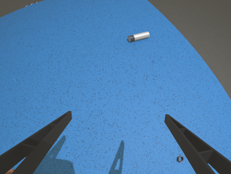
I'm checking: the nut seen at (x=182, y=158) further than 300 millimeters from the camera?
No.

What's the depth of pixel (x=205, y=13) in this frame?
Approx. 1591 millimeters.

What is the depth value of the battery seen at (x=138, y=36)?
Approx. 299 millimeters.

